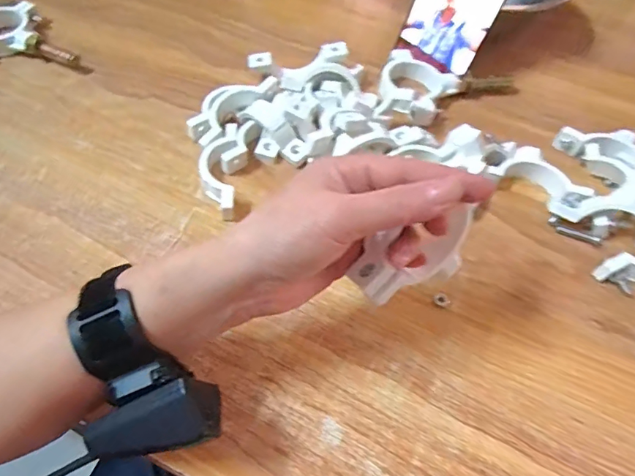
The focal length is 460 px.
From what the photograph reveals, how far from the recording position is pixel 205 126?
387 mm

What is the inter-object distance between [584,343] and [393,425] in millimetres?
149

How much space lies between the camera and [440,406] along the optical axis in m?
0.300

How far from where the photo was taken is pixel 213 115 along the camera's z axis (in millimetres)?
390

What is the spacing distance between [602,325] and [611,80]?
308 mm

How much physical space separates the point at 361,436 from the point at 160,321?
0.474ft

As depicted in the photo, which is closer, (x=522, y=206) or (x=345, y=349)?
(x=345, y=349)

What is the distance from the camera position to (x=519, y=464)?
0.288 meters

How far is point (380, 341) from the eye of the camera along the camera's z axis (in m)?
0.318

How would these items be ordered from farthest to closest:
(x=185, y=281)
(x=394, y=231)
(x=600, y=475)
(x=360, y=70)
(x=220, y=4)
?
1. (x=220, y=4)
2. (x=360, y=70)
3. (x=600, y=475)
4. (x=394, y=231)
5. (x=185, y=281)

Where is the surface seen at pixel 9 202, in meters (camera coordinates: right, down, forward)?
(-0.244, -0.028, 0.332)

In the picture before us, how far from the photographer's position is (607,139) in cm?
43.7

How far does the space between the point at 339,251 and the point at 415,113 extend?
0.264m

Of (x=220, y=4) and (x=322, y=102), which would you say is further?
(x=220, y=4)

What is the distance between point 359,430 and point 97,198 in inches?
10.19

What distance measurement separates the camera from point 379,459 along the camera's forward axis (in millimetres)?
275

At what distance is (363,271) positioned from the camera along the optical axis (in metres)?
0.261

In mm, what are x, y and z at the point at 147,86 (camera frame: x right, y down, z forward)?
(-166, -147, 432)

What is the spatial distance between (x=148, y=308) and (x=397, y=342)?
17.4cm

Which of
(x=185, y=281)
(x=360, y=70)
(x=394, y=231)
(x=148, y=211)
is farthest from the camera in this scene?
(x=360, y=70)

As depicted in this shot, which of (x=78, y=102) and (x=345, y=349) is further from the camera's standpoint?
(x=78, y=102)

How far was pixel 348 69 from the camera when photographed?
1.480 feet

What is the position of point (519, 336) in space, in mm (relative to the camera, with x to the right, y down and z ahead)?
(134, 68, 339)
